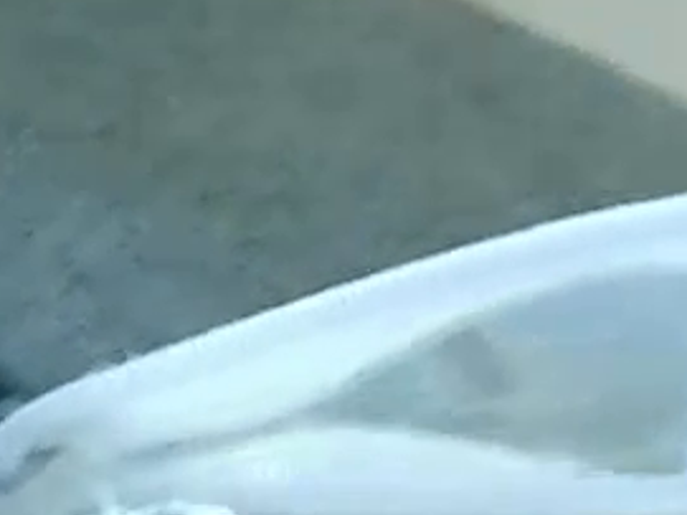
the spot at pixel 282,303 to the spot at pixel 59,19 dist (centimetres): 20.5
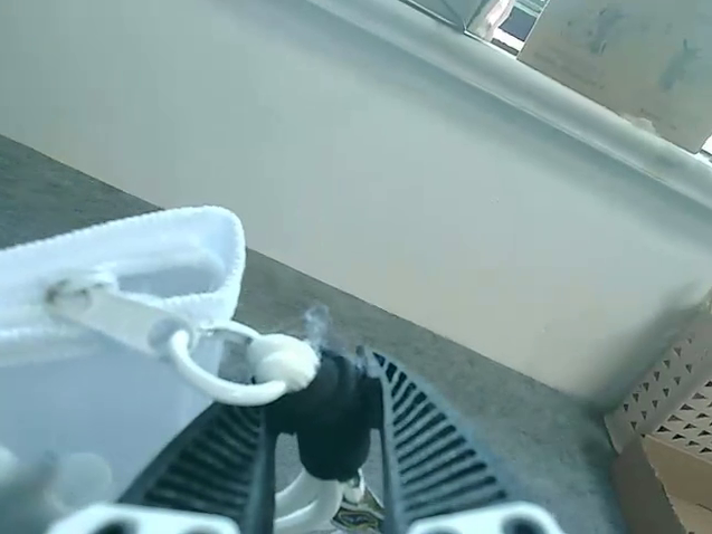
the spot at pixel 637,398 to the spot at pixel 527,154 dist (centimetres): 27.5
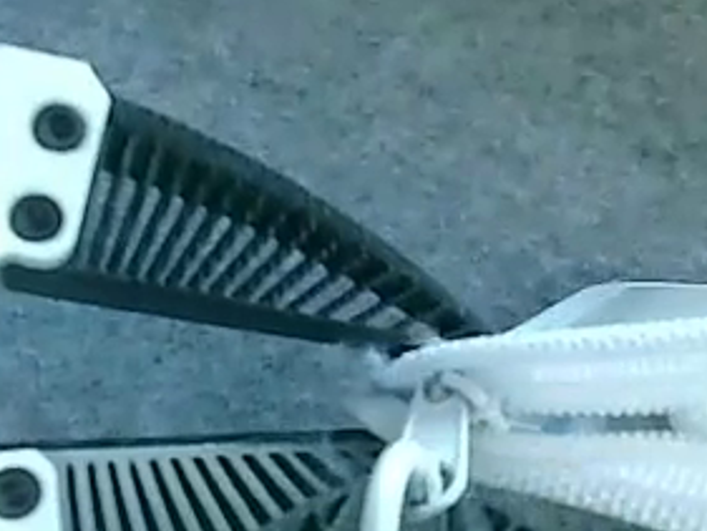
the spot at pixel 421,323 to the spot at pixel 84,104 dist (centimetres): 5.3
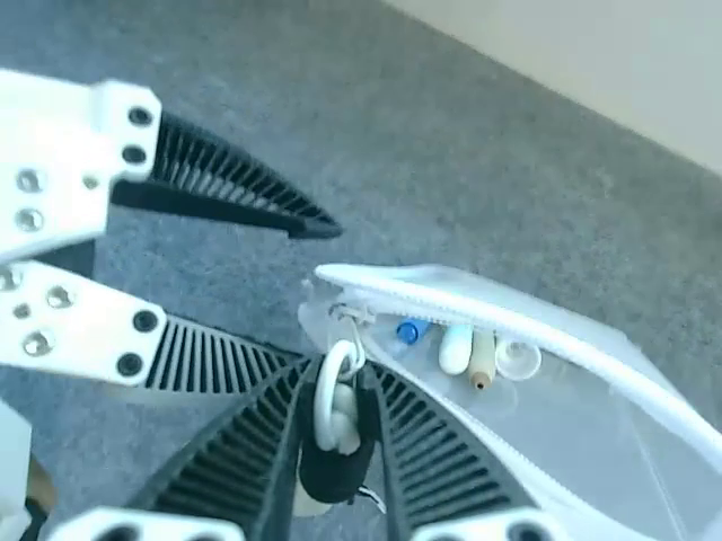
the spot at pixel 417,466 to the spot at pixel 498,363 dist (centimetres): 23.5
